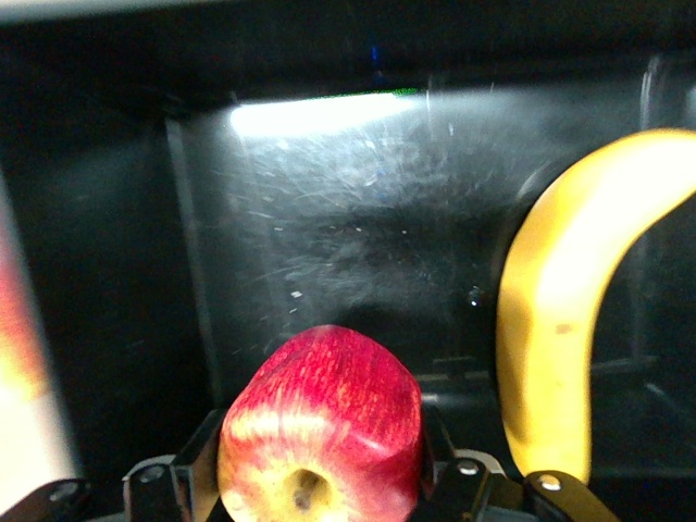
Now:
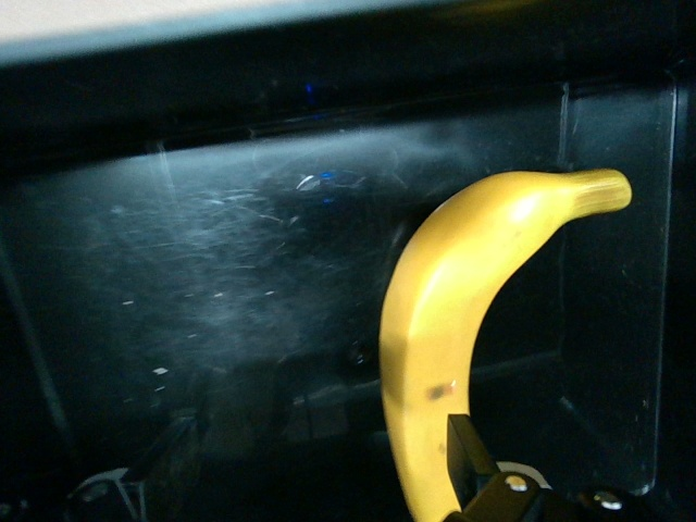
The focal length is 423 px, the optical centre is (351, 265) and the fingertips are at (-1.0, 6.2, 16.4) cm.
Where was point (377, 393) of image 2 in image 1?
[487, 334]
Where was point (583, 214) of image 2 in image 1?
out of view
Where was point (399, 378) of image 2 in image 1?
[529, 312]
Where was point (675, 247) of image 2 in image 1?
out of view
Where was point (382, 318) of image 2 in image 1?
[508, 262]
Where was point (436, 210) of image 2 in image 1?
[577, 163]
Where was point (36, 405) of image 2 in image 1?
[192, 313]
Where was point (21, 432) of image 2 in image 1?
[182, 331]
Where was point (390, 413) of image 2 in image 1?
[507, 347]
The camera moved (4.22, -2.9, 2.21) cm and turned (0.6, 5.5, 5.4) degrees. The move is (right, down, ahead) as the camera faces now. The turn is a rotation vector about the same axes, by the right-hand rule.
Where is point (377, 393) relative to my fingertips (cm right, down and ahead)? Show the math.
In image 1: (487, 334)
Lens distortion: small
Without the rotation = (487, 334) rotated by (-0.6, -5.5, -5.4) degrees = (450, 326)
Parallax in x = 450 − 377 = 73 px
Pixels from centre = 450 − 351 = 99 px
Depth = (focal length × move right − pixels from centre × move ahead) ÷ parallax = (423 × 4.22 − 99 × 2.21) ÷ 73 = (1785.06 − 218.79) ÷ 73 = 1566.27 ÷ 73 = 21.5 cm
Right of the camera = (x − centre x) × depth ÷ focal length = (377 − 351) × 21.5 ÷ 423 = 1.3 cm
Down from the camera = (y − centre y) × depth ÷ focal length = (393 − 265) × 21.5 ÷ 423 = 6.5 cm
From the fingertips = (right, down, depth) − fingertips = (1.3, 6.5, 21.5) − (-1.0, 6.2, 16.4) = (2.3, 0.3, 5.1) cm
Between the fingers? no
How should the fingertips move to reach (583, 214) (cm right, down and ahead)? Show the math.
In image 1: out of view, so can't triangulate
Depth by eye ≈ 16.7 cm
Right of the camera = (x − centre x) × depth ÷ focal length = (583 − 351) × 16.7 ÷ 423 = 9.2 cm
Down from the camera = (y − centre y) × depth ÷ focal length = (214 − 265) × 16.7 ÷ 423 = -2.0 cm
From the fingertips = (right, down, depth) − fingertips = (9.2, -2.0, 16.7) − (-1.0, 6.2, 16.4) = (10.2, -8.2, 0.3) cm
Between the fingers? no
